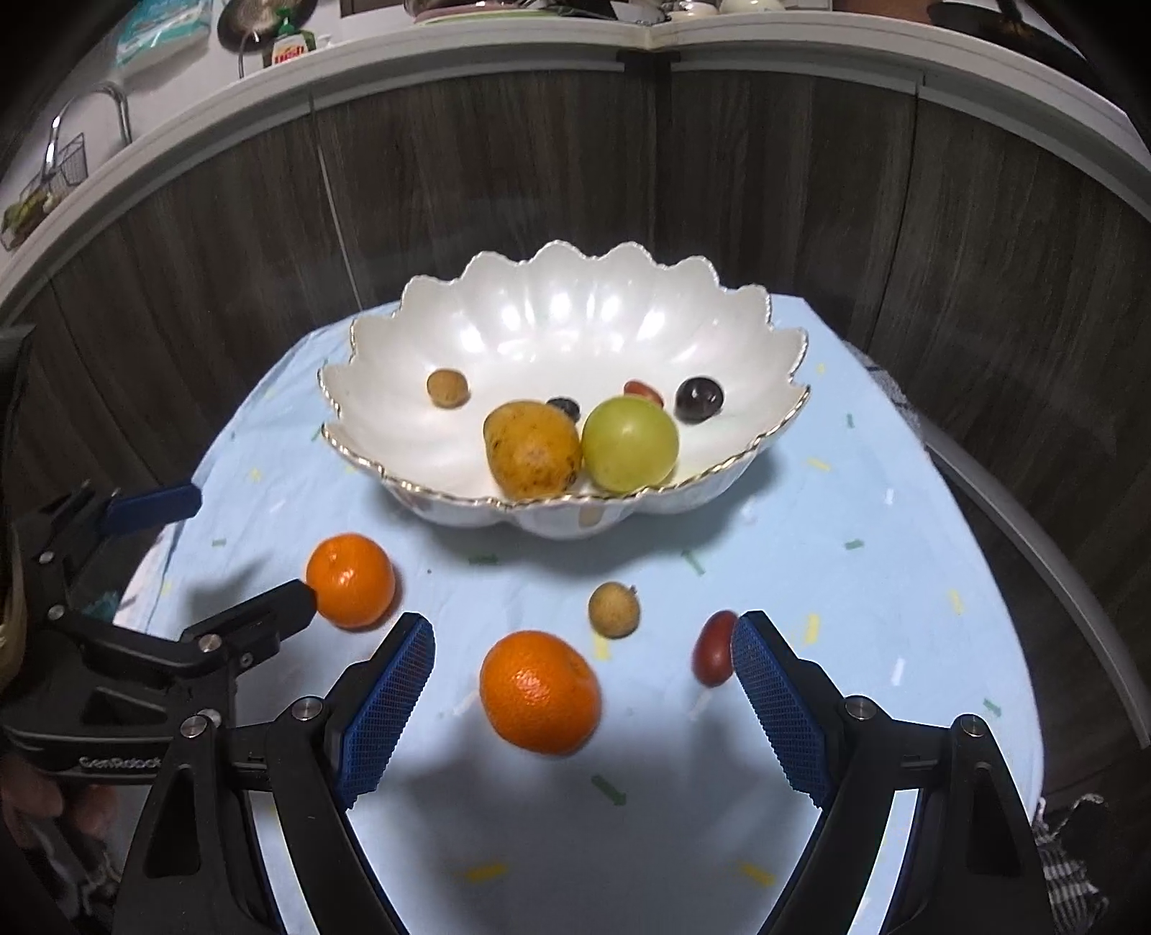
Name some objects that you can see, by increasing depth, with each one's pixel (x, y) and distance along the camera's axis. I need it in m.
- small brown longan: [613, 608]; 0.176 m
- green round fruit: [629, 443]; 0.201 m
- yellow brown fruit: [534, 451]; 0.203 m
- dark purple grape: [698, 398]; 0.247 m
- small brown longan: [448, 388]; 0.273 m
- white scalloped bowl: [416, 391]; 0.284 m

